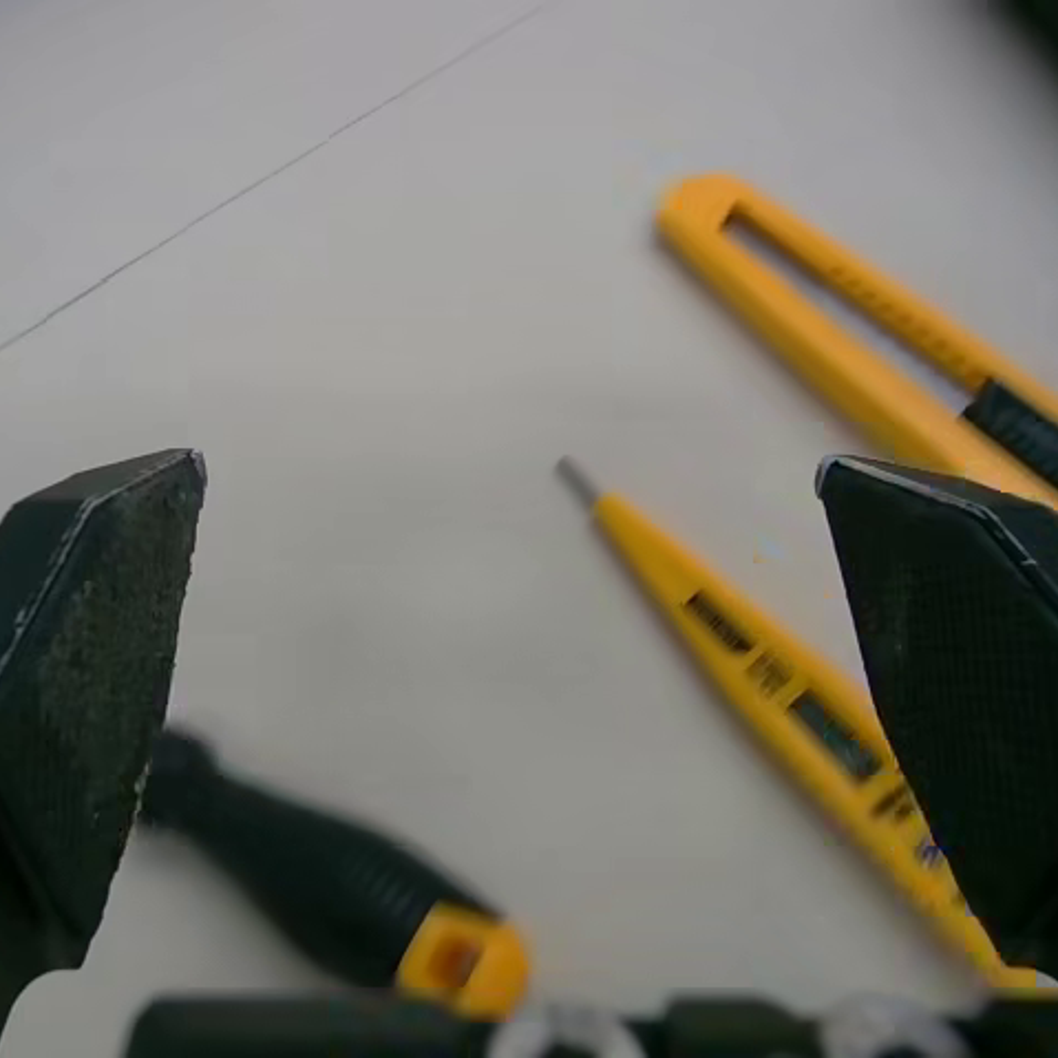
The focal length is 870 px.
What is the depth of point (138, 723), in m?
0.079
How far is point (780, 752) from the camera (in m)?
0.165
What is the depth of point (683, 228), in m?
0.246
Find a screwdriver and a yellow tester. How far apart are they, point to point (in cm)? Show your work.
Screwdriver: pixel (345, 891), depth ≈ 16.1 cm
Yellow tester: pixel (1017, 440), depth ≈ 18.6 cm
Difference across the image ≈ 16.6 cm
Depth difference = 18.6 − 16.1 = 2.5 cm
Distance = √(difference across the image² + depth difference²) = √(16.6² + 2.5²) = 16.8 cm
